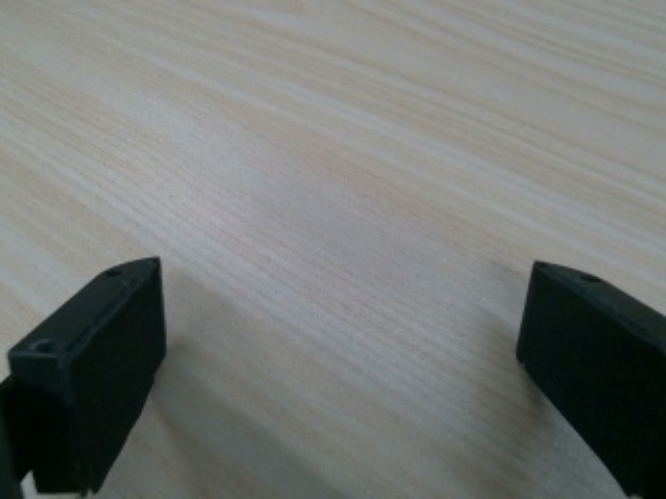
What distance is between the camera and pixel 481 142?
0.14m

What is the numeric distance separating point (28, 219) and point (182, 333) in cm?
5.6

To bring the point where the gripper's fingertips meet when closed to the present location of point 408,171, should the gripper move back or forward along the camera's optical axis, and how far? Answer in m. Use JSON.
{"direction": "forward", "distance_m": 0.020}

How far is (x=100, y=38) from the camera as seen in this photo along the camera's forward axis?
0.15 meters

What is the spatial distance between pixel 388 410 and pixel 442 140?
81 mm

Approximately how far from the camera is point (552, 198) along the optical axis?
0.13 m

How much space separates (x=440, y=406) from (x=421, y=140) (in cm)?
7.7

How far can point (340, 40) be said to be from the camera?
158mm

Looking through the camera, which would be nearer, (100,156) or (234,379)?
(234,379)

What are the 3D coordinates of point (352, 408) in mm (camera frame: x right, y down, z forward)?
(4, 35, 101)

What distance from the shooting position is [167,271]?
0.11 m

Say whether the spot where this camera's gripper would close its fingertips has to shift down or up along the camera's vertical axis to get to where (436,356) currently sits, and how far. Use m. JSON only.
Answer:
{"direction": "down", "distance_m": 0.019}

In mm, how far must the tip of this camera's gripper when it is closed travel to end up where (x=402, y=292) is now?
18

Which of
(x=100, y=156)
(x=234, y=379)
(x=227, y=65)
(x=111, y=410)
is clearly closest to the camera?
(x=111, y=410)

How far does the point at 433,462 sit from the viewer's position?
0.10 m

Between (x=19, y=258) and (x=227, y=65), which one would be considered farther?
(x=227, y=65)

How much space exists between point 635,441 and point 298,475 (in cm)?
6.0

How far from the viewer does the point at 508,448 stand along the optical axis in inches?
3.94

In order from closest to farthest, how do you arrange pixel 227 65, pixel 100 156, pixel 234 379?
1. pixel 234 379
2. pixel 100 156
3. pixel 227 65

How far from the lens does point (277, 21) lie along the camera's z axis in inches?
6.34

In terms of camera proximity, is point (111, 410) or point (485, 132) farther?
point (485, 132)

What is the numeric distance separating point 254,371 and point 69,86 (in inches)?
4.40

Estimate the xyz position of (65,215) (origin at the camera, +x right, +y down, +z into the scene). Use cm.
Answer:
(-7.3, -0.9, 11.7)

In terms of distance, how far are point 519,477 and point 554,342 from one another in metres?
0.03

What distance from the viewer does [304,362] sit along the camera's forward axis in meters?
0.10

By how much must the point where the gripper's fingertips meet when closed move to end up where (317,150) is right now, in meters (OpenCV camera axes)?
(-0.005, -0.036, 0.021)

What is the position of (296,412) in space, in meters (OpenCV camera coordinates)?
(-0.008, 0.036, 0.099)
